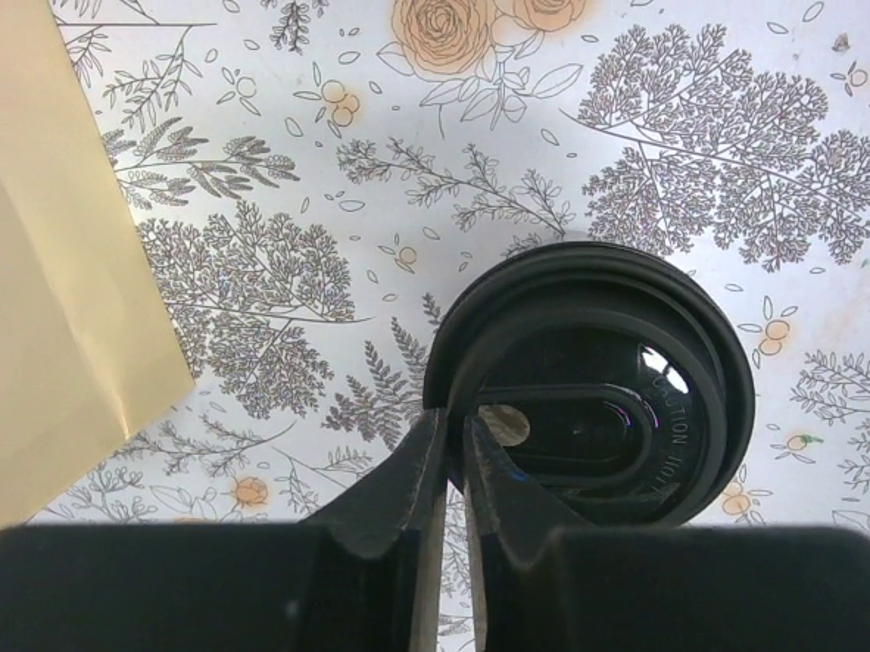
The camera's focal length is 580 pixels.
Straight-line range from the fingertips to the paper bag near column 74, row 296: 0.176m.
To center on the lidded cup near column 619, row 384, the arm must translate right.
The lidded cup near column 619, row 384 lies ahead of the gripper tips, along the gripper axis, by 0.007m.
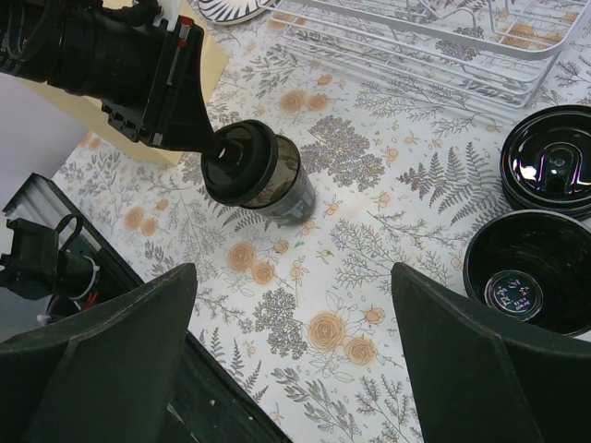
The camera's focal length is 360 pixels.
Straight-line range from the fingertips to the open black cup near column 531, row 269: 0.266m.
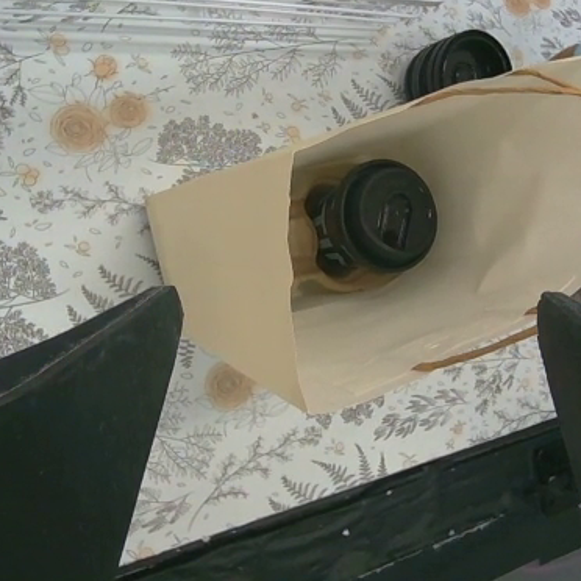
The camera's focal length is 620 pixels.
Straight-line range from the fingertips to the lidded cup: 0.316m.
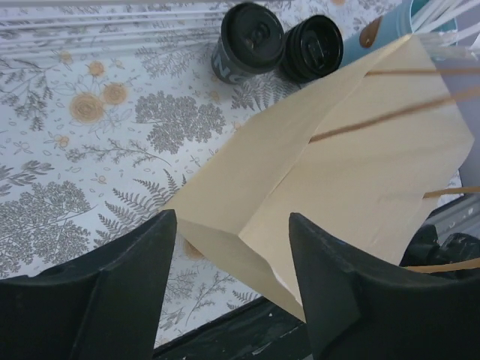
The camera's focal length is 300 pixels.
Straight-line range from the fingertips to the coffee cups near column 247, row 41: 0.285m.
